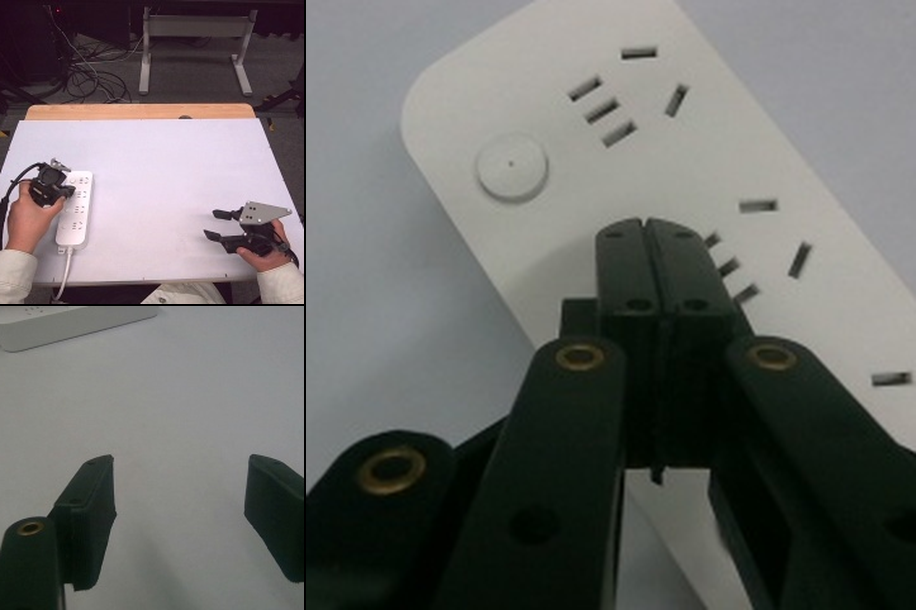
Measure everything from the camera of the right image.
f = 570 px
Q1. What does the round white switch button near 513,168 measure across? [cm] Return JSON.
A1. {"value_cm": 1.4}

